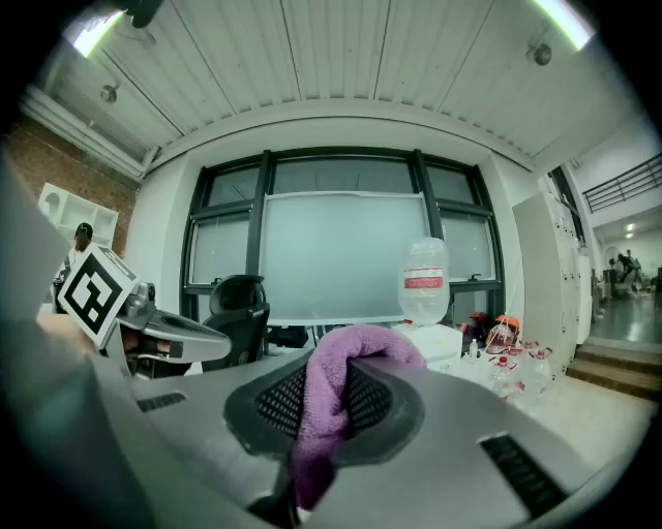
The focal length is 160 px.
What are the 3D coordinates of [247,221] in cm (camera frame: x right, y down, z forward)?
(-84.9, -47.8, 143.5)

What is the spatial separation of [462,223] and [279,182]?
2.061 metres

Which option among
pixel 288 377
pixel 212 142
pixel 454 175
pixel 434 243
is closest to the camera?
pixel 288 377

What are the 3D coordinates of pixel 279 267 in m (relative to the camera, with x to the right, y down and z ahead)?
(-0.470, -0.014, 1.376)

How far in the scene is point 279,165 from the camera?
1573mm

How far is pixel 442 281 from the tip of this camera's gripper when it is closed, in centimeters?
79.1

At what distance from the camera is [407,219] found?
1.394 metres

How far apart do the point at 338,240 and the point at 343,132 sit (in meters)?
1.130

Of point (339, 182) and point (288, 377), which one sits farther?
point (339, 182)

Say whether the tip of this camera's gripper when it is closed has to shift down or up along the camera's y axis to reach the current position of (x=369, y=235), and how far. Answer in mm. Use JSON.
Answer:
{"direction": "up", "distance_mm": 361}

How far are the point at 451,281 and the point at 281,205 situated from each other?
178.9 centimetres

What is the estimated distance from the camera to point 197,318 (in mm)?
1418

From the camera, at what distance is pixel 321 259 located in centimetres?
137.3

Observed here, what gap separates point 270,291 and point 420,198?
5.735ft

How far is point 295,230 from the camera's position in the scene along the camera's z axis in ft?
4.620

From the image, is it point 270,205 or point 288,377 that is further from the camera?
point 270,205

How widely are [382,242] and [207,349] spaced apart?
55.82 inches

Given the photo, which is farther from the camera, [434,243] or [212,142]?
[212,142]

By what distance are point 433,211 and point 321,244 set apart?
1.133m

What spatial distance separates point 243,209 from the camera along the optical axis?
1349 mm

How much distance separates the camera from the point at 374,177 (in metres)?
1.523

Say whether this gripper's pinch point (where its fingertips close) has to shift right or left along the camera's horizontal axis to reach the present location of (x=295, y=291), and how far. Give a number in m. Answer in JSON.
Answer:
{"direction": "left", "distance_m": 0.313}

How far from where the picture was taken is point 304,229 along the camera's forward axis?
4.616ft

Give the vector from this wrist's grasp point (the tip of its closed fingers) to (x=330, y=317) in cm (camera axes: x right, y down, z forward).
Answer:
(-0.2, 37.3, 121.0)

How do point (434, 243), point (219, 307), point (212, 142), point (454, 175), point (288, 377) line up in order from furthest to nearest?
point (454, 175), point (212, 142), point (434, 243), point (219, 307), point (288, 377)

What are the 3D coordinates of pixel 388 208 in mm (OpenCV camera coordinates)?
(552, -589, 1411)

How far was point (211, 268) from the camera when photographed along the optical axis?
140.0cm
